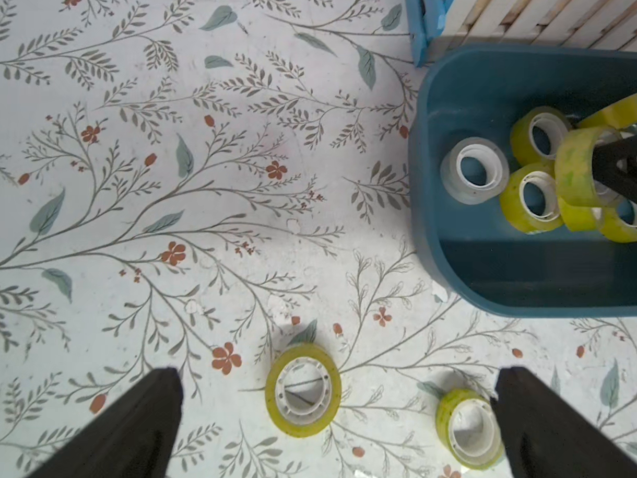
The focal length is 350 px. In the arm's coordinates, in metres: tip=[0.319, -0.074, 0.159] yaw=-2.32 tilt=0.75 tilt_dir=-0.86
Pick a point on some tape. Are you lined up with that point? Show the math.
Tape: at (304, 379)
Where the gripper would land if lowered straight down: (325, 329)
Offset right in the picture ≈ -0.014 m
Offset up in the picture ≈ -0.029 m
Picture right, in the arm's axes = (cos(yaw), sin(yaw)) = (cos(-2.32), sin(-2.32)) = (-0.681, -0.732)
Picture up, in the arm's axes = (-sin(yaw), cos(yaw)) = (0.732, -0.681)
Move = offset right × picture right + offset up × picture up = -0.014 × (-0.681, -0.732) + (-0.029) × (0.732, -0.681) = (-0.012, 0.030) m
Goal = tip + move = (0.319, -0.074) + (-0.012, 0.030) = (0.307, -0.044) m
Distance to move = √((-0.012)² + 0.030²) = 0.032 m
Lined up (within 0.02 m)? 0.032 ≥ 0.02, so no
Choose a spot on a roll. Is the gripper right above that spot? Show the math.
Roll: at (527, 222)
Where the gripper would land if lowered straight down: (325, 329)
Offset right in the picture ≈ 0.149 m
Offset up in the picture ≈ 0.069 m
Picture right, in the arm's axes = (cos(yaw), sin(yaw)) = (cos(-2.32), sin(-2.32)) = (-0.681, -0.732)
Picture up, in the arm's axes = (-sin(yaw), cos(yaw)) = (0.732, -0.681)
Move = offset right × picture right + offset up × picture up = 0.149 × (-0.681, -0.732) + 0.069 × (0.732, -0.681) = (-0.051, -0.156) m
Goal = tip + move = (0.319, -0.074) + (-0.051, -0.156) = (0.268, -0.230) m
Distance to move = √((-0.051)² + (-0.156)²) = 0.164 m
Lined up (within 0.02 m)? 0.164 ≥ 0.02, so no
